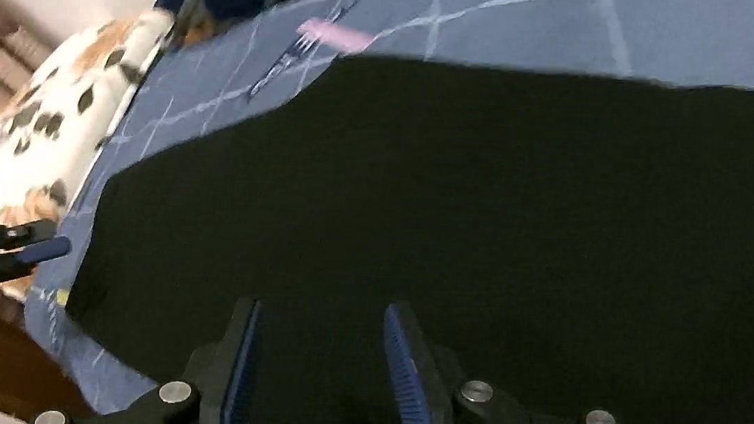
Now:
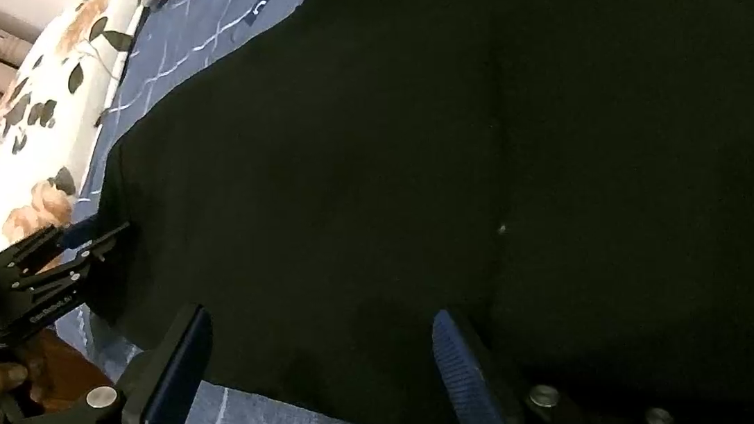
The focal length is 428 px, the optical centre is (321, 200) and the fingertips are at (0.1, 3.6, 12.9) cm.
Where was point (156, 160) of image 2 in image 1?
[147, 200]
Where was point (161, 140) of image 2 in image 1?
[154, 183]
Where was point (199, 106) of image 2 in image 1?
[191, 168]
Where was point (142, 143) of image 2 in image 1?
[137, 183]
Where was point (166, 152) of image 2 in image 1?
[158, 198]
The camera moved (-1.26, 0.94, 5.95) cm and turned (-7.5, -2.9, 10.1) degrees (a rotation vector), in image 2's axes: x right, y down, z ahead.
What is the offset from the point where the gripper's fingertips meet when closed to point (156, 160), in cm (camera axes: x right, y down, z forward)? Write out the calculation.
In image 1: (147, 200)
Lens distortion: too large to triangulate
Depth ≈ 28.5 cm
Right of the camera ≈ -11.6 cm
Down from the camera ≈ -2.8 cm
From the fingertips = (right, down, depth) − fingertips = (-11.6, -2.8, 28.5) − (0.1, 3.6, 12.9) = (-11.7, -6.4, 15.6) cm
Between the fingers? no
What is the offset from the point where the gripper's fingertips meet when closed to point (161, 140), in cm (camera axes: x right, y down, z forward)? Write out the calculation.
In image 1: (154, 183)
Lens distortion: too large to triangulate
Depth ≈ 28.4 cm
Right of the camera ≈ -11.2 cm
Down from the camera ≈ -4.2 cm
From the fingertips = (right, down, depth) − fingertips = (-11.2, -4.2, 28.4) − (0.1, 3.6, 12.9) = (-11.3, -7.8, 15.5) cm
Between the fingers? no
